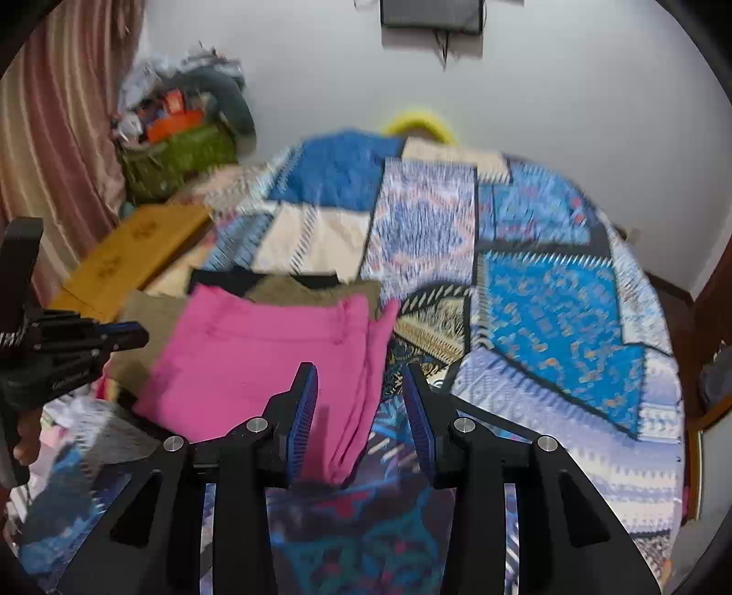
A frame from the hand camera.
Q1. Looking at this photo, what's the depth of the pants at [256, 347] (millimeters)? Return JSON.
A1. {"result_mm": 241}

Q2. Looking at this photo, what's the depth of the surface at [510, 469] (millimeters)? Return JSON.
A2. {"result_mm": 61}

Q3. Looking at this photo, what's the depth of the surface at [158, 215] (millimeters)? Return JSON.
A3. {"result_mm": 586}

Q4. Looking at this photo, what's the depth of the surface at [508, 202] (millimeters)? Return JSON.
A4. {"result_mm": 404}

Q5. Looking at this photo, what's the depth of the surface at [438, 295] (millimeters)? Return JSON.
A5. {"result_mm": 275}

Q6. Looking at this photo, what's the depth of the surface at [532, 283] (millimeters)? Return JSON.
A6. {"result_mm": 294}

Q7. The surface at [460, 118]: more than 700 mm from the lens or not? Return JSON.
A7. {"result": true}

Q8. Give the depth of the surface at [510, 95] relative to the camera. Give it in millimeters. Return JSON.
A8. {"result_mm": 807}

